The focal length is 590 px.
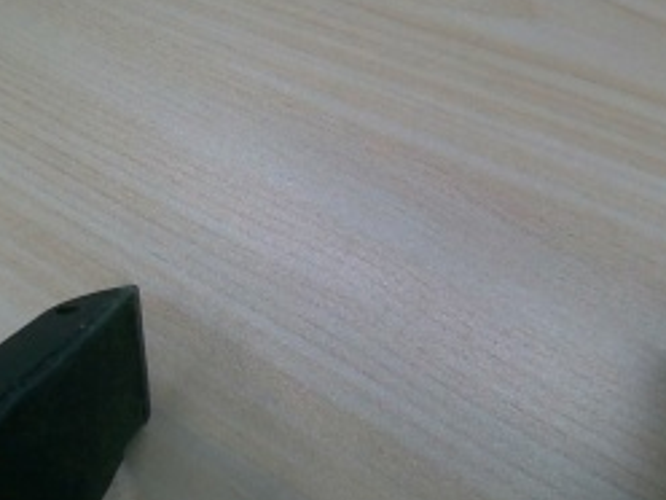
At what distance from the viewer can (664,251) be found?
10.9 cm

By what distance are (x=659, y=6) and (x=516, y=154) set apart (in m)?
0.06

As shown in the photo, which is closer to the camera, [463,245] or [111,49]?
[463,245]

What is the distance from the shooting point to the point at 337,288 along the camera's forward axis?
110 mm

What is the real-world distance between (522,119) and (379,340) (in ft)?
0.19

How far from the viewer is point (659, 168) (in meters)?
0.12

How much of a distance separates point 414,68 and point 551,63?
0.103 feet

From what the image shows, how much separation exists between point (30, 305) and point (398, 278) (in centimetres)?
6.9

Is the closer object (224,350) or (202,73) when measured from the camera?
(224,350)

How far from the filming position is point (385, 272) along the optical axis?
0.11m

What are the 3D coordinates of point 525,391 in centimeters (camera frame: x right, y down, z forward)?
(3.3, 2.5, 9.9)

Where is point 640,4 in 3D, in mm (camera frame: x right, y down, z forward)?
(75, -60, 139)

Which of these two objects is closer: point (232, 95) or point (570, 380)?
point (570, 380)

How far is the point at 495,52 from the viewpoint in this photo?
0.441 ft

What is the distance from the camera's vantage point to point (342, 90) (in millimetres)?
132

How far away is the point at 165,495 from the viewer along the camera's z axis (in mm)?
96

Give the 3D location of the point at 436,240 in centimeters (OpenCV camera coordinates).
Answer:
(2.0, -0.2, 11.3)

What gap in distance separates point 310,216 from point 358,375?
0.03 m

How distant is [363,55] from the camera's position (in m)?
0.14

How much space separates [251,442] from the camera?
0.324 feet
